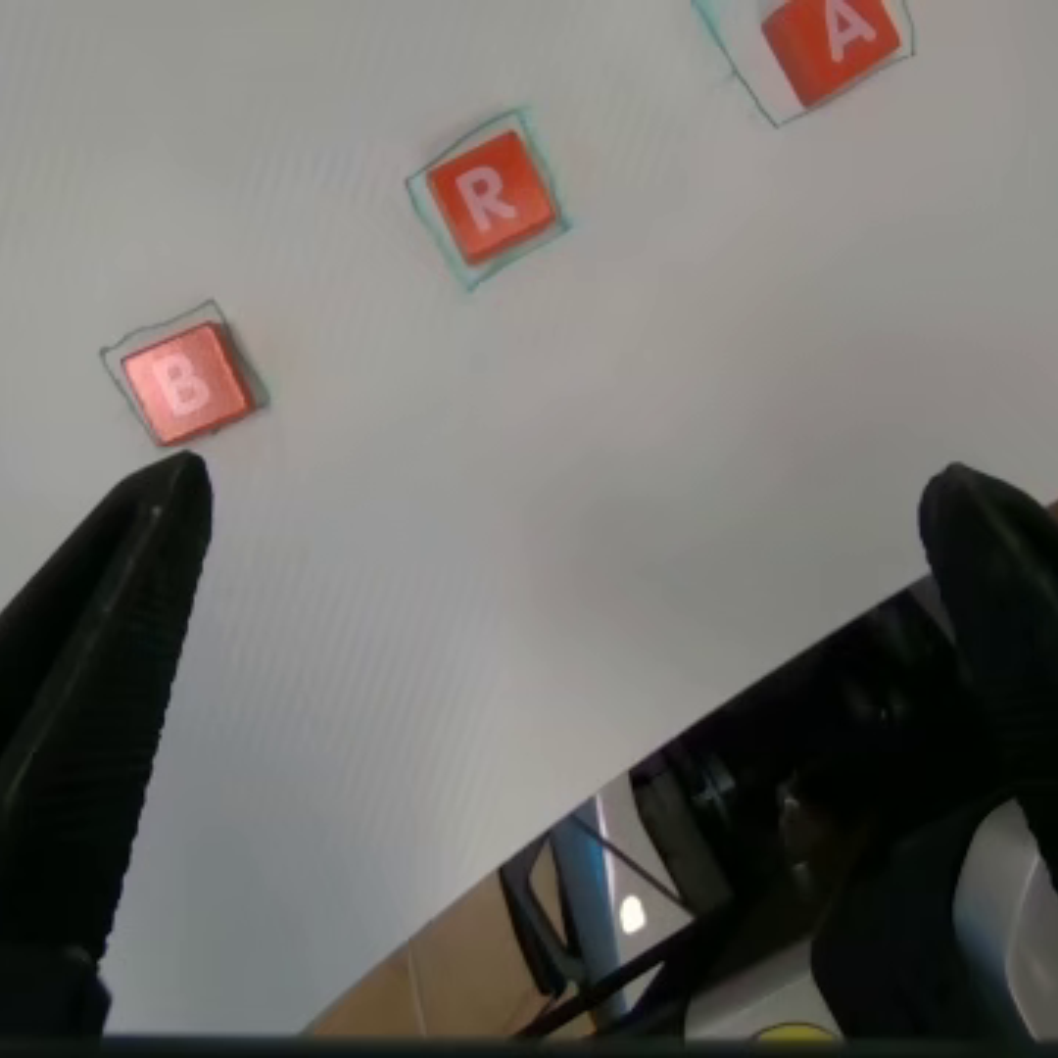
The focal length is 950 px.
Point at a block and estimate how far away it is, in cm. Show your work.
Position in the image: (192, 395)
Endpoints: (136, 405), (237, 365)
Apparent size = √((237 − 136)² + (405 − 365)²) = 109 px
True size ≈ 3.3 cm
Distance = focal length × true size / apparent size = 950 × 3.3 / 109 = 28.8 cm
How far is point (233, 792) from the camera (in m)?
0.32
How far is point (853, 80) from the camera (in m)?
0.29
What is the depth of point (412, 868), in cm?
33.1
